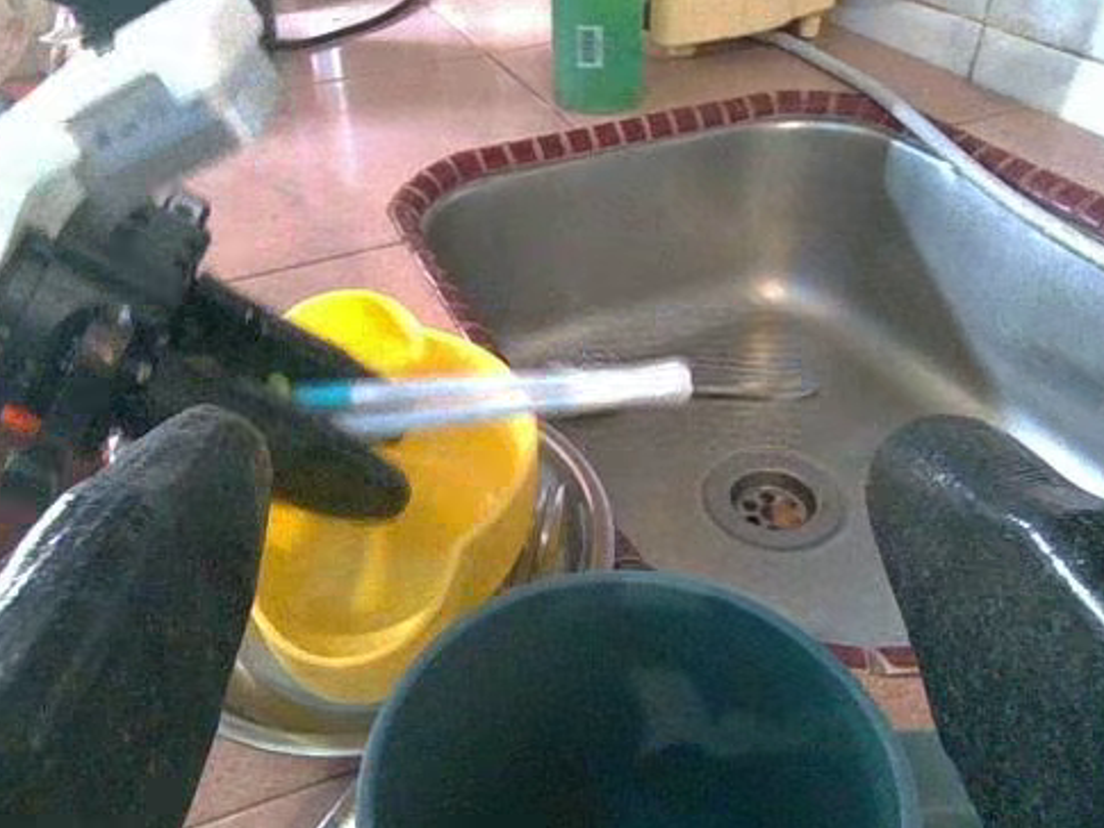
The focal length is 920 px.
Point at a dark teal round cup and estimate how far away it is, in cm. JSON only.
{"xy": [624, 767], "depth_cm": 19.7}
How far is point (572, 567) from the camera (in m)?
0.265
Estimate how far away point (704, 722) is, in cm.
18.4
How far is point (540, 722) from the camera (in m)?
0.185
